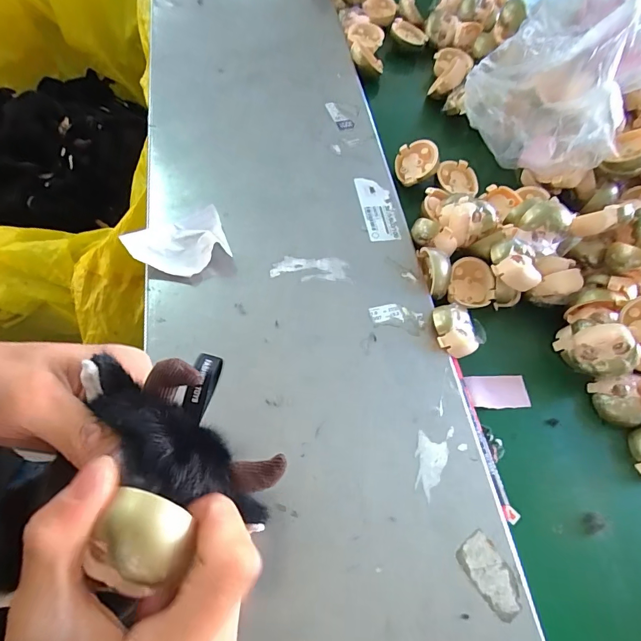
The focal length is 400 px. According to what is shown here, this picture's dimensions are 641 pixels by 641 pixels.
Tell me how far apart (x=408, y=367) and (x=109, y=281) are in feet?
1.197

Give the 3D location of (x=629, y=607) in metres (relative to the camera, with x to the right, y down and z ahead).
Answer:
(0.223, 0.207, 0.292)

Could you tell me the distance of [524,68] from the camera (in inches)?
16.58

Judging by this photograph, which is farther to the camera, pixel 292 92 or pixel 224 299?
pixel 292 92

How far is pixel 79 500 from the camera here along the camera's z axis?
14.6 cm

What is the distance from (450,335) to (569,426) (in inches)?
5.51

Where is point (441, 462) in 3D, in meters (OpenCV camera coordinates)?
(0.088, 0.104, 0.294)

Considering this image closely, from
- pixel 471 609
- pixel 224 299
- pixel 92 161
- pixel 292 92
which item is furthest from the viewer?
pixel 92 161

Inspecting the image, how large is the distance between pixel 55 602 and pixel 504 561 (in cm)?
25.7

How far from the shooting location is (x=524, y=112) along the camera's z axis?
0.459m

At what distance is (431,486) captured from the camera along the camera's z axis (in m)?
0.286

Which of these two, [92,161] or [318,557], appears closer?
[318,557]

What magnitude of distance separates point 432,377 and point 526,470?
10.8 cm

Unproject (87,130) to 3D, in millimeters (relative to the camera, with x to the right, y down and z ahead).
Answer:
(-398, -324, 689)

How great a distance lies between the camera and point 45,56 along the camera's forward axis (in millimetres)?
776

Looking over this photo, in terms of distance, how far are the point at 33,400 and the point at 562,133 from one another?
489 millimetres

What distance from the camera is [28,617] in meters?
0.143

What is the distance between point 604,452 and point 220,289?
0.355 metres

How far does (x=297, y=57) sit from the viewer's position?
0.500m

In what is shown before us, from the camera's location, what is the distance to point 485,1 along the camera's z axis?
55.6cm

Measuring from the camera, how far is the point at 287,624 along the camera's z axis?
24.4 centimetres

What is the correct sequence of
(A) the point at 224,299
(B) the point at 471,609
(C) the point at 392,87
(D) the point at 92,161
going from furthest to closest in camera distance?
1. (D) the point at 92,161
2. (C) the point at 392,87
3. (A) the point at 224,299
4. (B) the point at 471,609

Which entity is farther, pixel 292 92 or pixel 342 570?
pixel 292 92
